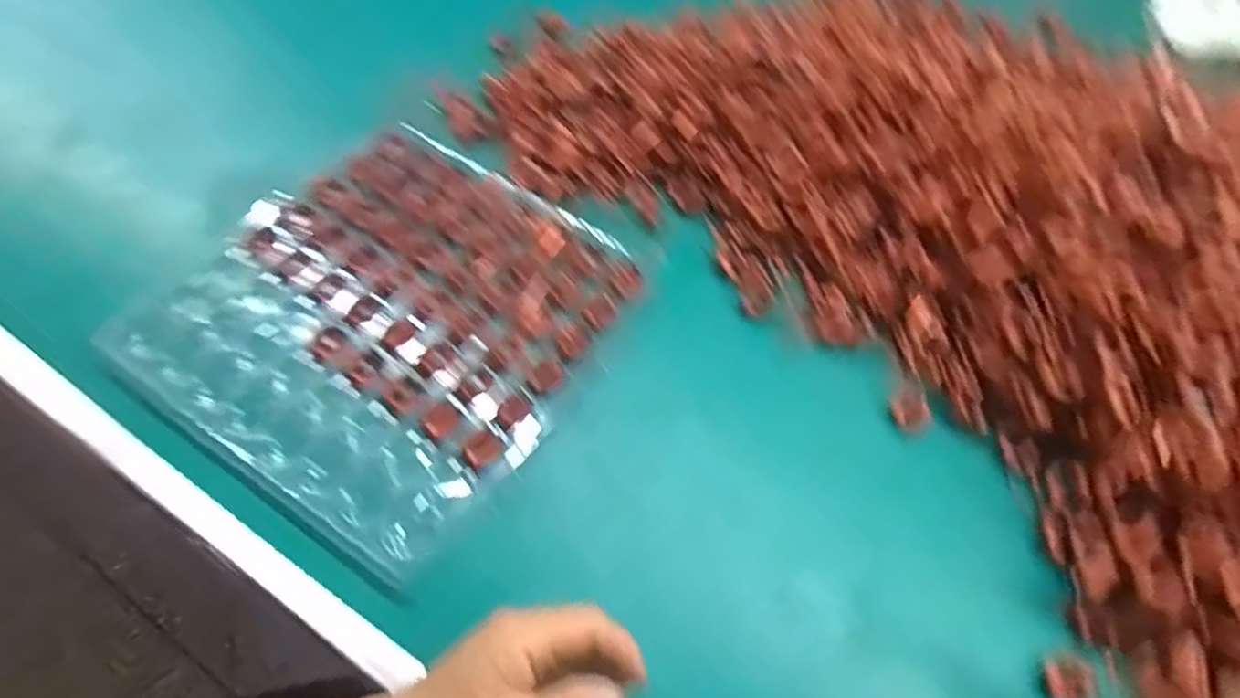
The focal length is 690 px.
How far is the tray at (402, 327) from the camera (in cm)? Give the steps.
Endpoints: (244, 215), (541, 442)
Actual size ≈ 26.6 cm
Apparent size = √((541 − 244)² + (442 − 215)²) = 374 px
Depth = focal length × actual size ÷ apparent size = 690 × 26.6 ÷ 374 = 49.1 cm
